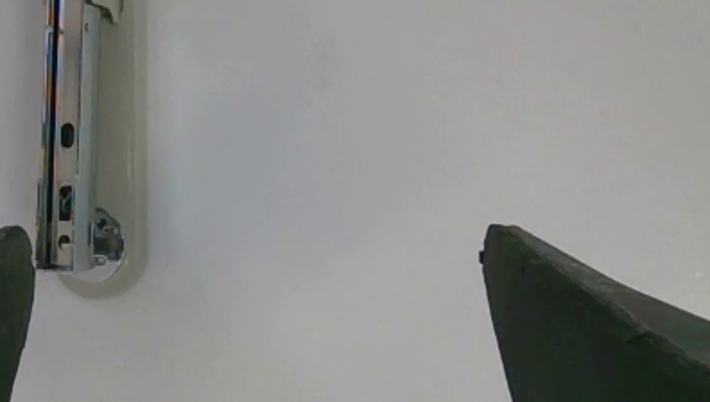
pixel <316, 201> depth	27.3 cm.
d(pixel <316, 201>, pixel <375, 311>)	4.3 cm.
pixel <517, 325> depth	13.7 cm.
